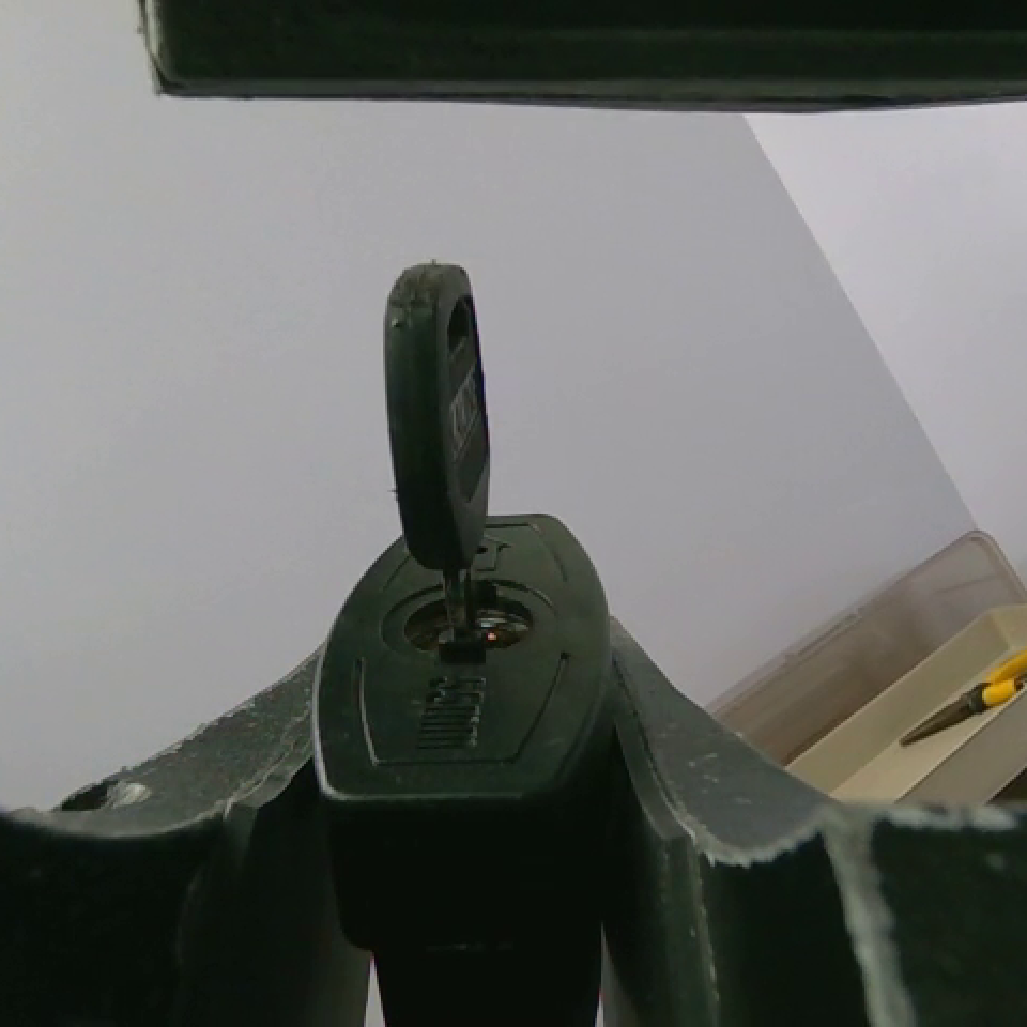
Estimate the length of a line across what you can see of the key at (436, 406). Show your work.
True size ≈ 3.9 cm
Opposite edges: (422, 266), (460, 645)
Apparent size = √((460 − 422)² + (645 − 266)²) = 381 px
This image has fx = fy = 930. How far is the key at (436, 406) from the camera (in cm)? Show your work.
Depth = focal length × true size ÷ apparent size = 930 × 3.9 ÷ 381 = 9.5 cm
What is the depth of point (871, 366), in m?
0.990
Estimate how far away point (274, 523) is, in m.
0.750
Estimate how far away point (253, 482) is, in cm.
75.1
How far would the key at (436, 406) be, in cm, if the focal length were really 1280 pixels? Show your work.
Depth = focal length × true size ÷ apparent size = 1280 × 3.9 ÷ 381 = 13.1 cm
